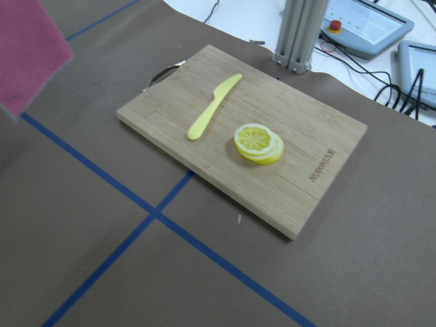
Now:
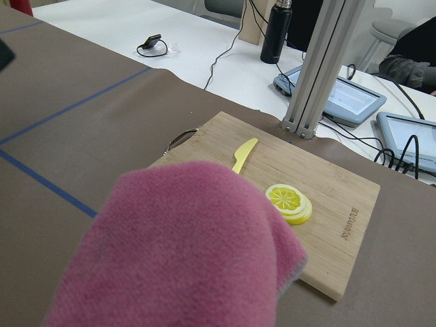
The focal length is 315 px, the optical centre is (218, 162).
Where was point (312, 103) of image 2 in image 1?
[302, 34]
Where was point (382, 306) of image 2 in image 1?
[337, 247]
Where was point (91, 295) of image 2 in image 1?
out of view
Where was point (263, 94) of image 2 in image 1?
[272, 23]
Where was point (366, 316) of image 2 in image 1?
[318, 255]
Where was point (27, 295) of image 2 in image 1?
[5, 221]
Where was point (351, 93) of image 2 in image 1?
[373, 19]
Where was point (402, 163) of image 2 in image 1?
[411, 100]
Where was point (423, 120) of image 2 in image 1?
out of view
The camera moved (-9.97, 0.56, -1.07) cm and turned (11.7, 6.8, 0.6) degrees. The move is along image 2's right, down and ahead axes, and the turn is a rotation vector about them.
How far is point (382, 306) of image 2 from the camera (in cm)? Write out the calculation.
In image 1: (337, 247)
Lens distortion: small
Corrected for the turn = (337, 247) rotated by (-11.7, -6.8, -0.6) degrees = (305, 315)
Disparity in x = 305 - 382 = -77 px
Pixels from centre = 305 - 218 = 87 px
Depth = (focal length · move right - pixels from centre · move ahead) / disparity = (315 · (-9.97) - 87 · (-1.07)) / (-77) = (-3140.55 - (-93.09)) / (-77) = -3047.46 / (-77) = 39.6 cm
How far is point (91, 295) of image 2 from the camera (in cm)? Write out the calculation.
In image 1: out of view, so can't triangulate
Depth ≈ 11.7 cm
